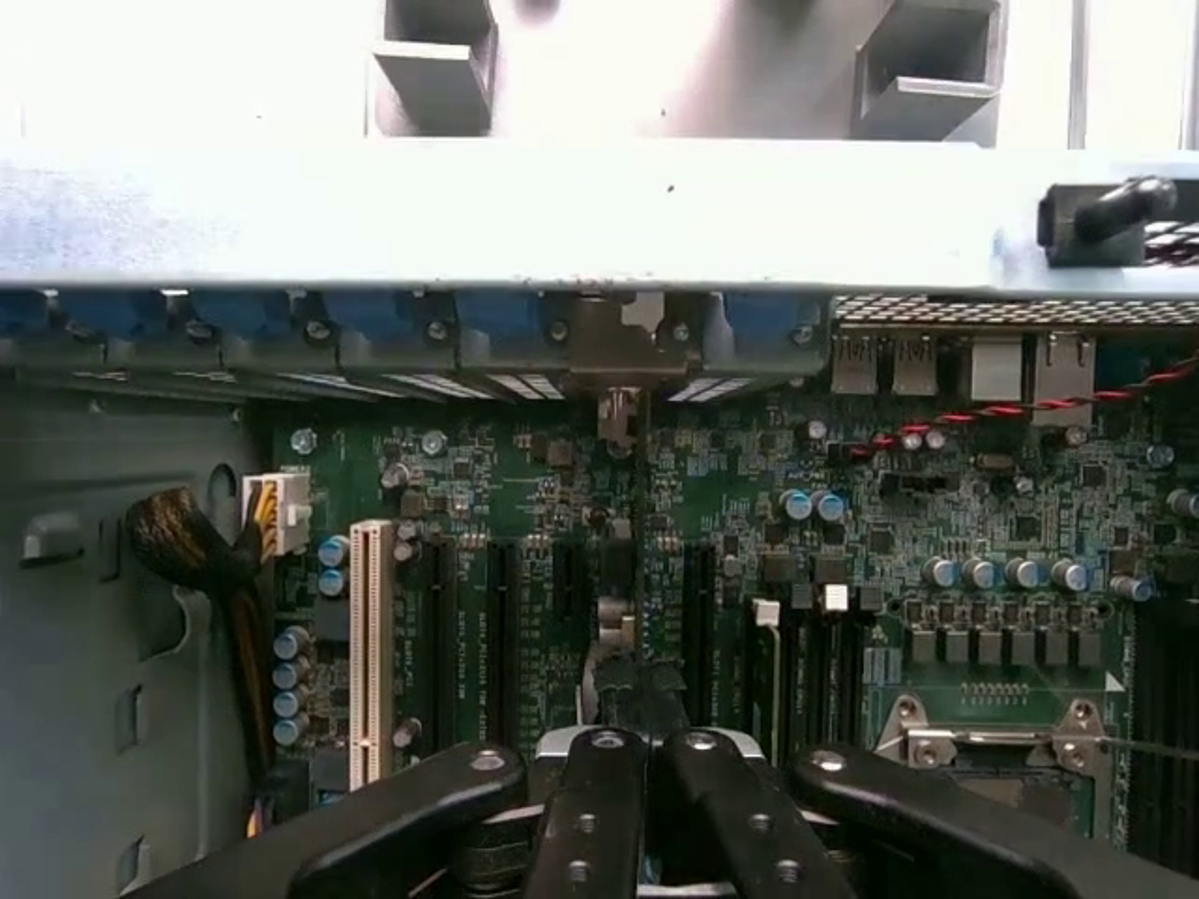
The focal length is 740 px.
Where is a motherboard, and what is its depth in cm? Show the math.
Position in the image: (918, 598)
Endpoints: (275, 566), (1134, 614)
Span in pixels = √((1134 - 275)² + (614 - 566)²) = 860 px
Real span ≈ 27.4 cm
Distance = focal length × real span / span in pixels = 740 × 27.4 / 860 = 23.6 cm
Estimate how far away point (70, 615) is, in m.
0.157
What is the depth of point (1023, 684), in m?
0.232
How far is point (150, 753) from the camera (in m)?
0.185
